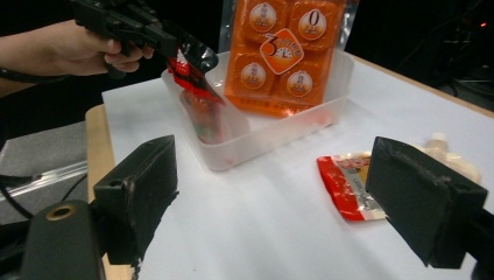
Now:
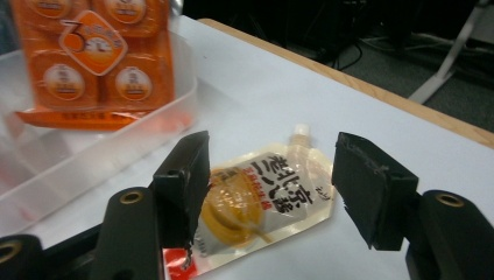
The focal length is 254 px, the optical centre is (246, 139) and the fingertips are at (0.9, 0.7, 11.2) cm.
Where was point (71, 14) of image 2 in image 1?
[273, 30]
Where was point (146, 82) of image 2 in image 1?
[309, 83]
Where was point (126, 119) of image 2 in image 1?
[284, 109]
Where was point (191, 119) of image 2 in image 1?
[336, 118]
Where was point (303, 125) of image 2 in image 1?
[441, 133]
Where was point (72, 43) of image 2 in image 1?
[267, 50]
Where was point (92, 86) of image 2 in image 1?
[270, 81]
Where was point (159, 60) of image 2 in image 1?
[322, 68]
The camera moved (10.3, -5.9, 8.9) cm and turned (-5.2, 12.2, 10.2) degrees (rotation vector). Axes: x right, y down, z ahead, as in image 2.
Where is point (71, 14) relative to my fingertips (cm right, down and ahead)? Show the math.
Same point in image 1: (273, 30)
Lens distortion: small
Corrected for the turn = (273, 30) rotated by (5.2, -12.2, -10.2) degrees = (196, 2)
Parallax in x = 196 − 71 = 125 px
Pixels from centre = 196 − 246 = -50 px
Depth = (focal length × move right − pixels from centre × move ahead) / parallax = (254 × 10.3 − (-50) × 8.9) / 125 = (2616.2 − (-445)) / 125 = 3061.2 / 125 = 24.5 cm
Right of the camera ≈ -17.0 cm
Down from the camera ≈ -12.2 cm
Offset = (right, down, depth) − fingertips = (-17.0, -12.2, 24.5) − (0.9, 0.7, 11.2) = (-17.9, -12.9, 13.3) cm
If I closed now, would that point be between the fingertips? no
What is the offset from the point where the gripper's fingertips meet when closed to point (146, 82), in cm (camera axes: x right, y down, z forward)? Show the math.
Same point in image 1: (309, 83)
Lens distortion: small
Corrected for the turn = (309, 83) rotated by (5.2, -12.2, -10.2) degrees = (242, 54)
Parallax in x = 242 − 146 = 96 px
Pixels from centre = 242 − 246 = -4 px
Depth = (focal length × move right − pixels from centre × move ahead) / parallax = (254 × 10.3 − (-4) × 8.9) / 96 = (2616.2 − (-35.6)) / 96 = 2651.8 / 96 = 27.6 cm
Right of the camera = (x − centre x) × depth / focal length = (146 − 246) × 27.6 / 254 = -10.9 cm
Down from the camera = (y − centre y) × depth / focal length = (82 − 139) × 27.6 / 254 = -6.2 cm
Offset = (right, down, depth) − fingertips = (-10.9, -6.2, 27.6) − (0.9, 0.7, 11.2) = (-11.8, -6.9, 16.4) cm
If I closed now, would that point be between the fingertips? no
